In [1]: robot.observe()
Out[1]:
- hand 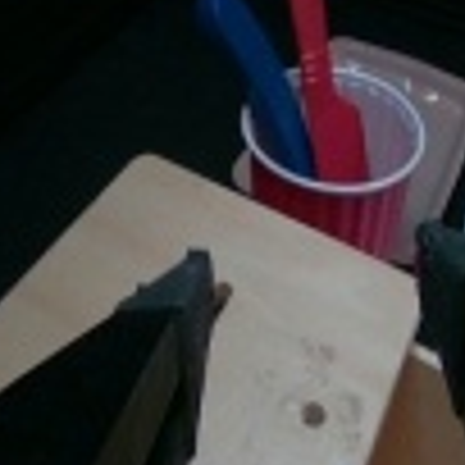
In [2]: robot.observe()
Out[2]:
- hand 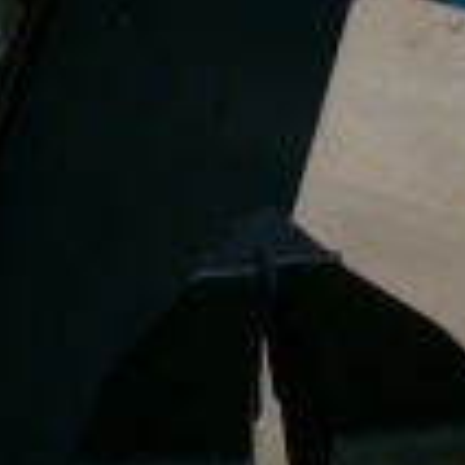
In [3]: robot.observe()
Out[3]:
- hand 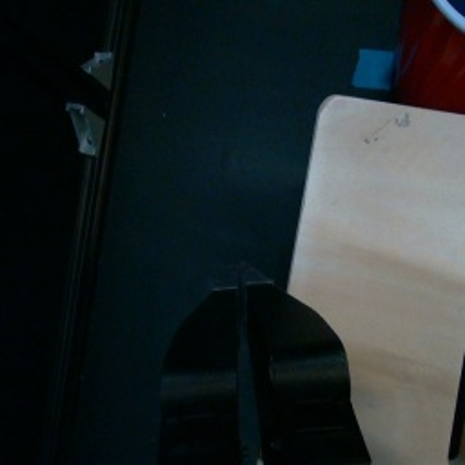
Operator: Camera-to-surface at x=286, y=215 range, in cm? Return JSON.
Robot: {"answer_cm": 27.7}
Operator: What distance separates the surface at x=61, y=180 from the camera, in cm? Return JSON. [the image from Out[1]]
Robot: {"answer_cm": 56.9}
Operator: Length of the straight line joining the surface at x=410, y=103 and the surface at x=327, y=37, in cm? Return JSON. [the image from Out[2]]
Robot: {"answer_cm": 16.5}
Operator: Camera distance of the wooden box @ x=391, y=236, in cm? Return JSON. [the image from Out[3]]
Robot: {"answer_cm": 14.0}
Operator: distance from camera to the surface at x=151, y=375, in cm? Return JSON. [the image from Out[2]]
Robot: {"answer_cm": 8.8}
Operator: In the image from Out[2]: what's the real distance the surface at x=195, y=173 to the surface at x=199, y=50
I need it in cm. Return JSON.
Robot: {"answer_cm": 6.1}
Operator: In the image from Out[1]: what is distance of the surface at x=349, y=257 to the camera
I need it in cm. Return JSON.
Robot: {"answer_cm": 32.5}
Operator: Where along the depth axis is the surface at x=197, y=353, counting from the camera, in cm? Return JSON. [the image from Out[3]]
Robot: {"answer_cm": 7.6}
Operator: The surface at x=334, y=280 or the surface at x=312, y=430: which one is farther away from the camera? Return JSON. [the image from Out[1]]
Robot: {"answer": "surface at x=334, y=280"}
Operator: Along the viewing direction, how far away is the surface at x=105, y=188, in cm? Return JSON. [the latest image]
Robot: {"answer_cm": 32.0}
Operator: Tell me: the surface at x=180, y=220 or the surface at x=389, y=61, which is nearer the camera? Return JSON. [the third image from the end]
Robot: {"answer": "surface at x=180, y=220"}
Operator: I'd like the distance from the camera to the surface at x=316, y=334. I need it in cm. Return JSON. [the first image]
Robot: {"answer_cm": 29.7}
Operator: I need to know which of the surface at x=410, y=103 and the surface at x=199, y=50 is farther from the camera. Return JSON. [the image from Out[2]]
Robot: {"answer": "surface at x=199, y=50"}
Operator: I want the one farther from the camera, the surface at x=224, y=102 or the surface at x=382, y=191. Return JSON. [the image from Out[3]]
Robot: {"answer": "surface at x=224, y=102"}
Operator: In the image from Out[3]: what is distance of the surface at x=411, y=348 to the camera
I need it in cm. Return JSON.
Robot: {"answer_cm": 13.3}
